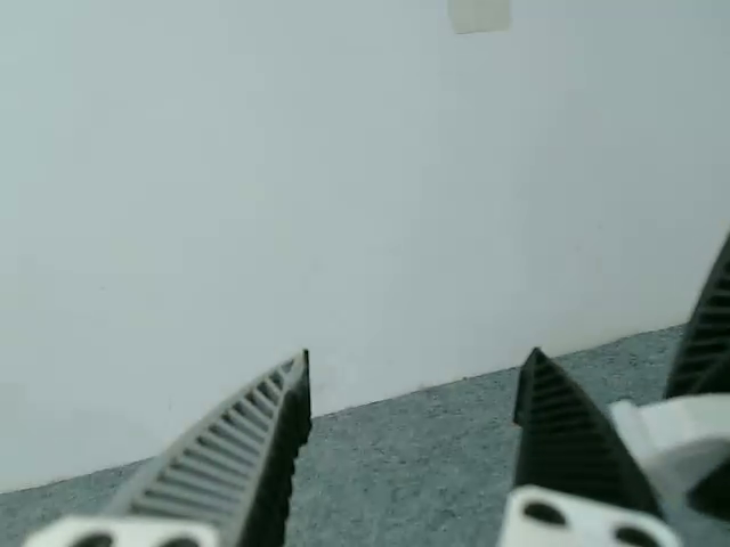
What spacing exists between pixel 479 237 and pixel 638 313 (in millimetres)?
196

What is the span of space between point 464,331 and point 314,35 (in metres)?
0.319

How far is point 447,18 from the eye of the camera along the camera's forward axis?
18.18 inches

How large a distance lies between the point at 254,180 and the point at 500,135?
9.28 inches

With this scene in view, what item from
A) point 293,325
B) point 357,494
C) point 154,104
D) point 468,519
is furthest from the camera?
point 293,325

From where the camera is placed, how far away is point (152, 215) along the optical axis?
1.583 feet

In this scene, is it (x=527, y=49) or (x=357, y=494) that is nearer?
(x=357, y=494)

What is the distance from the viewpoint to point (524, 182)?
19.79 inches

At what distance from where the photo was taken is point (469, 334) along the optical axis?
0.538 metres

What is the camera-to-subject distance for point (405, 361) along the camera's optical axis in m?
0.540

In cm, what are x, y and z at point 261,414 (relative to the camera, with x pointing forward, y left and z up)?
(10.0, 1.9, -2.7)

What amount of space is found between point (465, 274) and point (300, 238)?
0.170m

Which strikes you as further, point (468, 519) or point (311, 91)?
point (311, 91)

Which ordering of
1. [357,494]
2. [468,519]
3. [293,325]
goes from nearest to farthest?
[468,519] → [357,494] → [293,325]

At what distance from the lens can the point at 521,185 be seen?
1.651 ft

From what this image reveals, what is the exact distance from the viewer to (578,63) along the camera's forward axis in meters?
0.478

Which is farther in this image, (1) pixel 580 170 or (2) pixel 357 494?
(1) pixel 580 170

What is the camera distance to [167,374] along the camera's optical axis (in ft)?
1.712

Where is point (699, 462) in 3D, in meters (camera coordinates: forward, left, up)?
(0.112, -0.073, -0.041)

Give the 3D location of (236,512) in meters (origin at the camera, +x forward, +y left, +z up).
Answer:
(0.078, 0.019, -0.036)

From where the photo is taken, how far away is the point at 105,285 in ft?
1.627

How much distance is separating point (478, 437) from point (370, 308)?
161 millimetres

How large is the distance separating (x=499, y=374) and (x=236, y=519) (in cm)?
48.2
